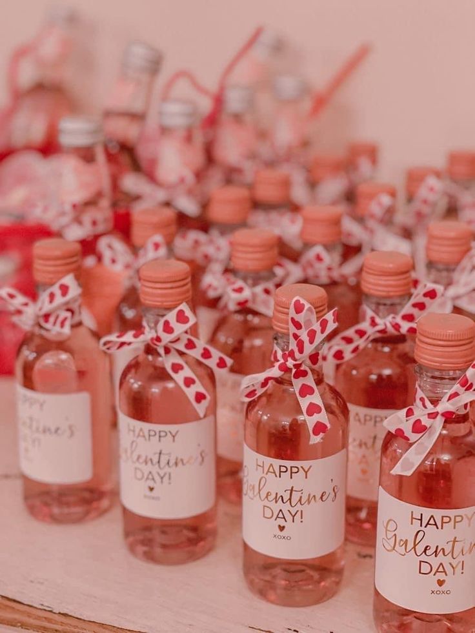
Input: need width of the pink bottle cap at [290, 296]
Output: 2.0 centimetres
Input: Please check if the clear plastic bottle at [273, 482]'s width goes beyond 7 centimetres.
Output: Nope
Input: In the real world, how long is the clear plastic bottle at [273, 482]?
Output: 11.3 centimetres
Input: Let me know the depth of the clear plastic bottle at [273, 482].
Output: 49.2 centimetres
